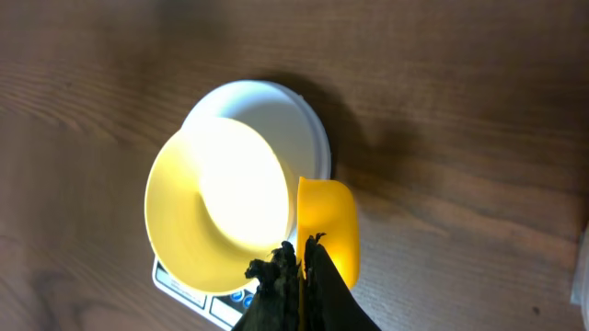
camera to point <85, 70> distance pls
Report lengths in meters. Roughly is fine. 0.41 meters.
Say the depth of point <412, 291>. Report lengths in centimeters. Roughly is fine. 22 centimeters.
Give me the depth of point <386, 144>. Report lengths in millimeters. 239 millimeters.
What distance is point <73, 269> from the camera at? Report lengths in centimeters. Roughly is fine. 38 centimeters.
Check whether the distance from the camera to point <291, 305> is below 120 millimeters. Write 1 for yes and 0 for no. 1
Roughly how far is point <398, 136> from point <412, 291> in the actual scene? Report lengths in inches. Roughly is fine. 5 inches.
